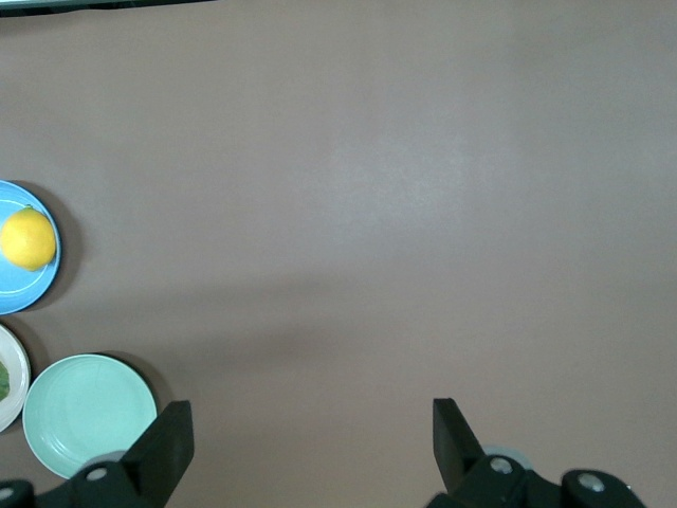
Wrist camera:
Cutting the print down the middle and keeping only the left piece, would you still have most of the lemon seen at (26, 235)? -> yes
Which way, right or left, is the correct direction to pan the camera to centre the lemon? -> left
